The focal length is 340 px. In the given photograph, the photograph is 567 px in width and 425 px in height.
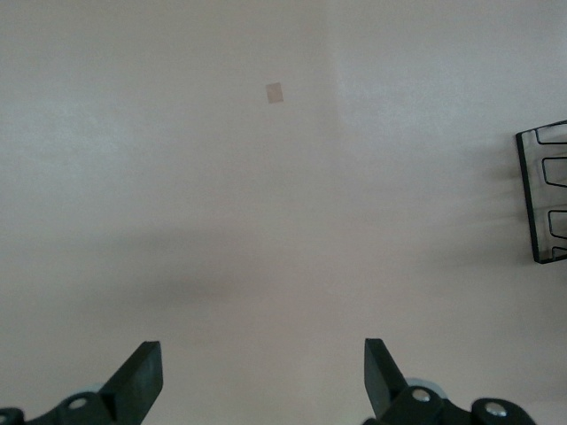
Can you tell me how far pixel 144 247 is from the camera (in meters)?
0.584

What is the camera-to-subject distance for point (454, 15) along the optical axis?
20.79 inches

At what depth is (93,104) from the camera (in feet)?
1.800

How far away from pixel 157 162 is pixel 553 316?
73.3 centimetres

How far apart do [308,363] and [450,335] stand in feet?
0.844

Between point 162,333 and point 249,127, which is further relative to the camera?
point 162,333

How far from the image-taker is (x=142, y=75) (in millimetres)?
542

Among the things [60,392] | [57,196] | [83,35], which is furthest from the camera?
[60,392]

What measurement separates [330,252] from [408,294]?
0.156m

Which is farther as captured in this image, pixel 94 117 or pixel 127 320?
pixel 127 320

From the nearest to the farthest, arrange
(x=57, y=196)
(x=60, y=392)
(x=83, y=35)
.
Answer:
(x=83, y=35) < (x=57, y=196) < (x=60, y=392)

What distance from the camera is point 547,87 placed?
0.543 meters

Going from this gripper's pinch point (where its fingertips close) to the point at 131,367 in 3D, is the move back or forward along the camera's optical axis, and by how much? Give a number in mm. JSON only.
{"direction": "back", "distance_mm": 38}

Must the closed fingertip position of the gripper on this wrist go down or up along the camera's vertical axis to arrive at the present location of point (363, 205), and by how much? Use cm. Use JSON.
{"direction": "up", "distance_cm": 8.0}

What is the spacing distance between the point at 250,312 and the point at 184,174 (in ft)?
0.859

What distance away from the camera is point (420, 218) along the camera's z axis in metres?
0.575

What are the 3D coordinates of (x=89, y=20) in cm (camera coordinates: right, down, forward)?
(-30.7, -30.5, 53.0)

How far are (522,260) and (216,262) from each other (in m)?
0.525

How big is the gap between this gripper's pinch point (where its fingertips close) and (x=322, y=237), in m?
0.423

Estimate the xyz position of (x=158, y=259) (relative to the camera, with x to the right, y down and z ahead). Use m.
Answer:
(-0.219, 0.075, 0.587)

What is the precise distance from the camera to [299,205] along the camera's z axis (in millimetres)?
573

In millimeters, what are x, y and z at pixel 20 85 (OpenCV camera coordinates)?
(-424, -209, 544)

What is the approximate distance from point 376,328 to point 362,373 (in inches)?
3.53

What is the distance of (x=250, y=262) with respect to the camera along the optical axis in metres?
0.587

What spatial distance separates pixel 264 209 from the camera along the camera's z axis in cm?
57.4

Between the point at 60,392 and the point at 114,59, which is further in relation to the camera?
the point at 60,392

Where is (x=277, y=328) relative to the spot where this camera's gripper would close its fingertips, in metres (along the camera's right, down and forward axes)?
(-0.005, 0.136, 0.441)
